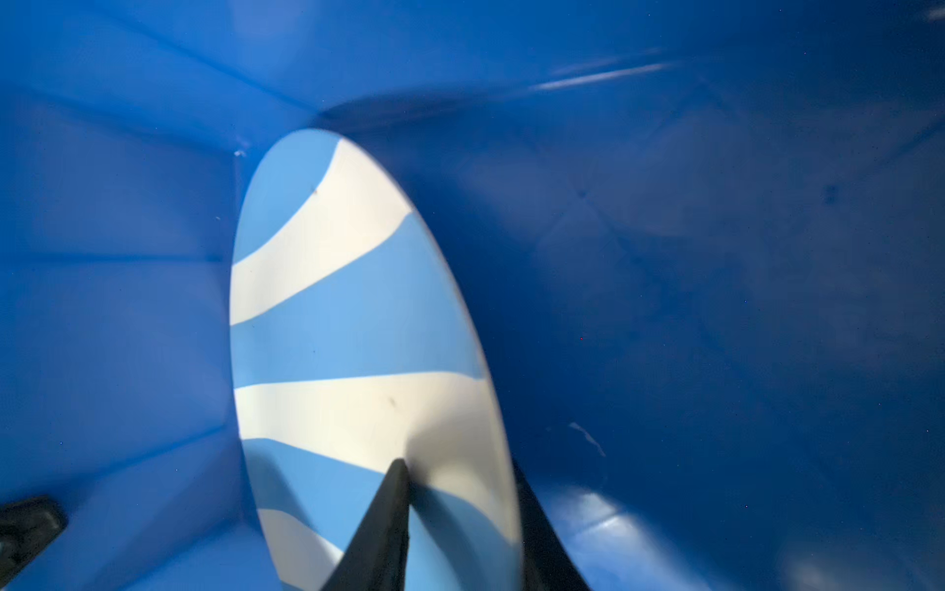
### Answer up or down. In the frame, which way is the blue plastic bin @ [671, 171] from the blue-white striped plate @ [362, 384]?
up

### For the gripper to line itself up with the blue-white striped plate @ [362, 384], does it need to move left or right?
left

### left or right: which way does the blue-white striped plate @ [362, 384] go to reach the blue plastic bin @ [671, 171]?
right

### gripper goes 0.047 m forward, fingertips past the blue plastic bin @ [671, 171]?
Yes.

